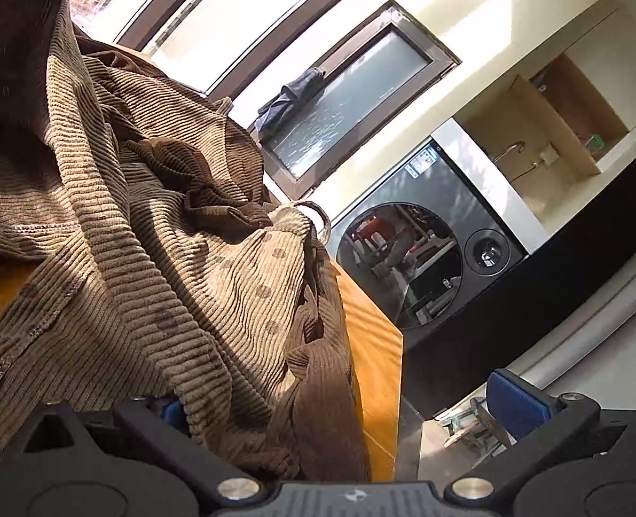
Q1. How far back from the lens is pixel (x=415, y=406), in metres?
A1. 1.682 m

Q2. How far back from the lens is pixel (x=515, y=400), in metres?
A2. 0.099 m

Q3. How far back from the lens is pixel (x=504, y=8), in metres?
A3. 1.355 m

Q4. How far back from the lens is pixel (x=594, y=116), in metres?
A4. 1.712 m

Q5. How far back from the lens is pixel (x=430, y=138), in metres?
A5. 1.523 m

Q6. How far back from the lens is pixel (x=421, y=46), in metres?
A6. 1.511 m

